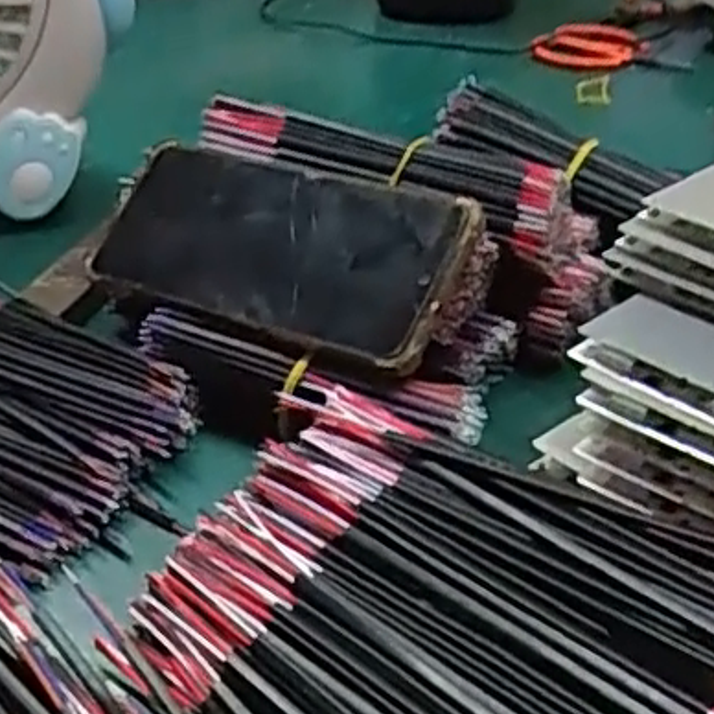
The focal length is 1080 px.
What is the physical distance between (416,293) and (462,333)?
3.9 cm

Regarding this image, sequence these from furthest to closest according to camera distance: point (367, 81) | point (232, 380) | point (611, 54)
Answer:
1. point (367, 81)
2. point (611, 54)
3. point (232, 380)

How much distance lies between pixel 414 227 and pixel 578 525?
0.143m

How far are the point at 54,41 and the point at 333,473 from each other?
30.8 centimetres

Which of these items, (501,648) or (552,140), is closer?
(501,648)

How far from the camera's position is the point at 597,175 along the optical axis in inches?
20.87

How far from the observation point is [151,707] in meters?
0.315

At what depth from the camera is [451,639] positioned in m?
0.314

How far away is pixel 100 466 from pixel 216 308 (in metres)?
0.081

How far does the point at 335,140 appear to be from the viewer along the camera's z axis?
19.98 inches

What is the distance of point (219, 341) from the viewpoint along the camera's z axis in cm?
43.5

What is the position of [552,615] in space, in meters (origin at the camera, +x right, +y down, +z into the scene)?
(0.057, 0.075, 0.315)

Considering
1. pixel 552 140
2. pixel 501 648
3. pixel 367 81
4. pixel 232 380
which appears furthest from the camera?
pixel 367 81

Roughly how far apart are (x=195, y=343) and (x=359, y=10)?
22.17 inches

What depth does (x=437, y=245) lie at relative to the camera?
41.9 centimetres

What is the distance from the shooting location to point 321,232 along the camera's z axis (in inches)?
17.04

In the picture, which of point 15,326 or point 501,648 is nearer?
point 501,648

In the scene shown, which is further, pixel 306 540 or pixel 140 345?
pixel 140 345

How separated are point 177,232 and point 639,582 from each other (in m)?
0.254

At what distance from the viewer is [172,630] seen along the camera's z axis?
0.334 metres

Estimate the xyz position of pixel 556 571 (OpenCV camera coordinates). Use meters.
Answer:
(0.059, 0.064, 0.323)

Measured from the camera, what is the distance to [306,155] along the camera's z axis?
504 mm

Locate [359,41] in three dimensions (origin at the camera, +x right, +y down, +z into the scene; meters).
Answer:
(0.002, -0.256, 0.888)
